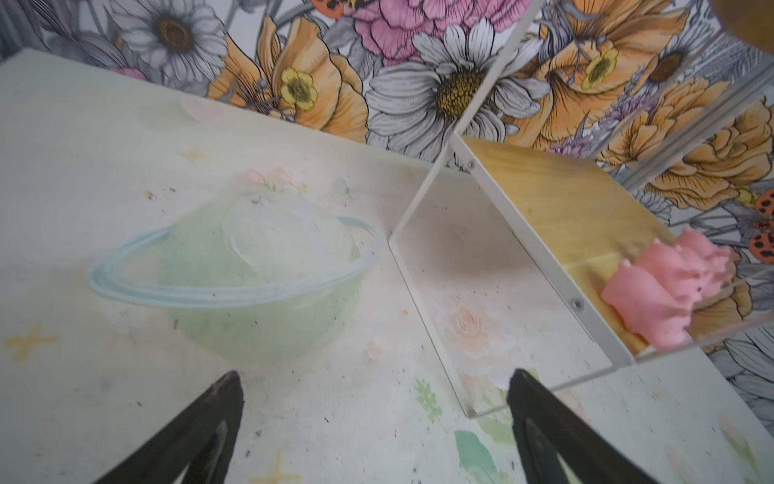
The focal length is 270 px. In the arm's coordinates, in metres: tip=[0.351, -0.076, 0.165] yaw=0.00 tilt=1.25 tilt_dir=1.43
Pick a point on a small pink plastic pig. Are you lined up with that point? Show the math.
Small pink plastic pig: at (654, 313)
Spot straight below the gripper: (296, 454)
Offset right in the image ~ 0.165 m
Offset up in the image ~ 0.046 m
Image right, in the arm's axes = (cos(yaw), sin(yaw)) = (cos(0.00), sin(0.00)) = (1.000, 0.000)
Image up, in the arm's axes = (-sin(yaw), cos(yaw)) = (0.000, 1.000)
Move = offset right * image right + offset up * image up = 0.165 * (1.000, 0.000) + 0.046 * (0.000, 1.000) = (0.165, 0.046) m
Goal = tip + move = (0.351, -0.076) + (0.165, 0.046) = (0.516, -0.030) m
Length of the move = sqrt(0.165**2 + 0.046**2) = 0.171 m
Lined up (within 0.02 m)? 0.171 >= 0.02, so no
